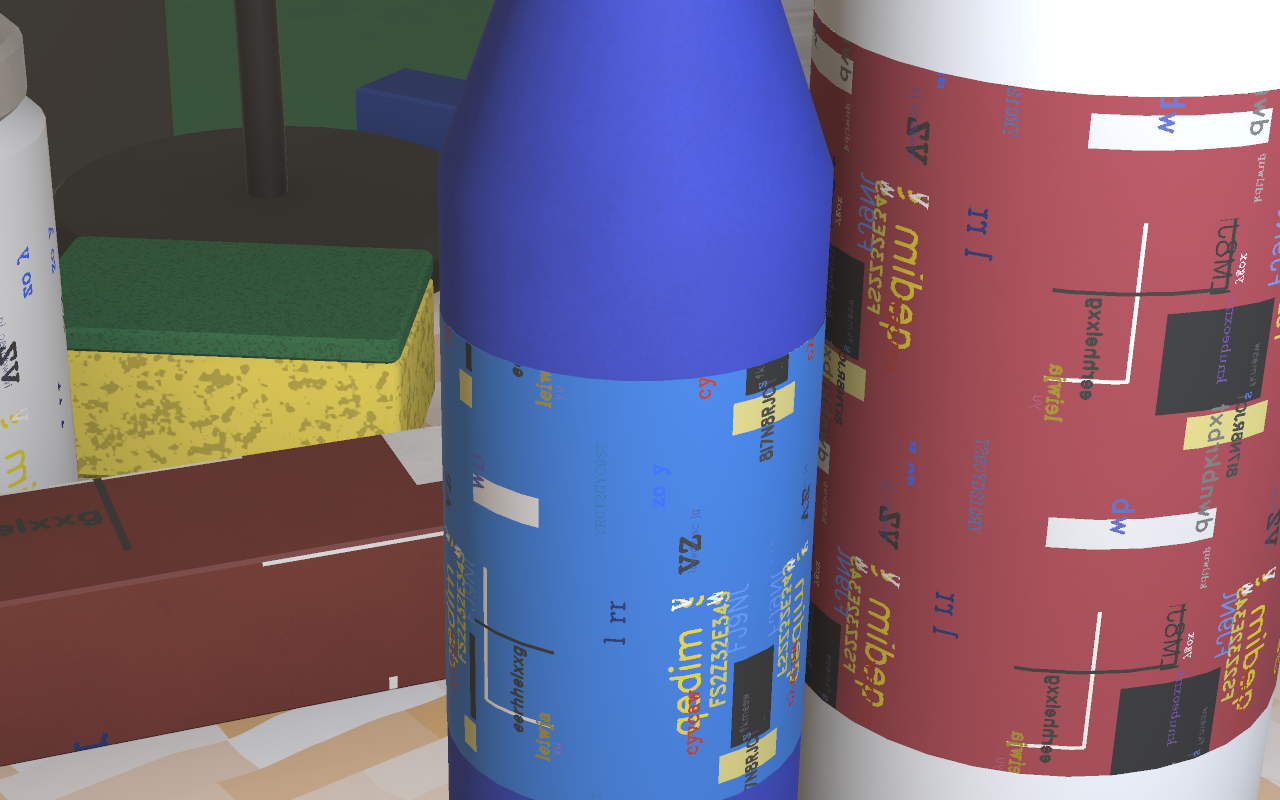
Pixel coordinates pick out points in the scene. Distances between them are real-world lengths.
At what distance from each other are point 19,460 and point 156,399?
6.0 cm

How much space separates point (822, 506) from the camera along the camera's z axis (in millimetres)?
384

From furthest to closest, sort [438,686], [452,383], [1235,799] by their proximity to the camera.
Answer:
1. [438,686]
2. [1235,799]
3. [452,383]

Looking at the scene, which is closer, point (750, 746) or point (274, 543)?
point (750, 746)

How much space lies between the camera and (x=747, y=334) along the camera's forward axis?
33.5 centimetres

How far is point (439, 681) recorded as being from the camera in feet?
1.555

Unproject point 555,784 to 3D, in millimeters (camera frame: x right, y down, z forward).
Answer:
(-13, 61, 364)

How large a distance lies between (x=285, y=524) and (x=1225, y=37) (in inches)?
8.53

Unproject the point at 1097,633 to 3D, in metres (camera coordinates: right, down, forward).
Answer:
(0.072, 0.037, 0.365)

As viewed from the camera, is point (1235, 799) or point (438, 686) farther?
point (438, 686)

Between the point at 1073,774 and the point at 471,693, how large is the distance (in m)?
0.099

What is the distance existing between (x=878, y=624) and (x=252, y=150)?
0.351m

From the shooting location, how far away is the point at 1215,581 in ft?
1.205

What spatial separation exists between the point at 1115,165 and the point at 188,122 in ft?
10.096

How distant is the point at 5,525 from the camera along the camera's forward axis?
0.456m

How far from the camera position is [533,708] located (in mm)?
360

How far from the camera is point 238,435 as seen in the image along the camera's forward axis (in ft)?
1.787

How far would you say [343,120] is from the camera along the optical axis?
3.326m

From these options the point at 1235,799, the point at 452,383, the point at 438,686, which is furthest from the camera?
the point at 438,686

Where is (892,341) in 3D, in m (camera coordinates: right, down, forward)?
(0.039, -0.009, 0.359)

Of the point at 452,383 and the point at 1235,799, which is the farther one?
the point at 1235,799

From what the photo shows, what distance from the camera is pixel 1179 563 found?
36.2 centimetres

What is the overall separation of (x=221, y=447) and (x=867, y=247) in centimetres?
23.4
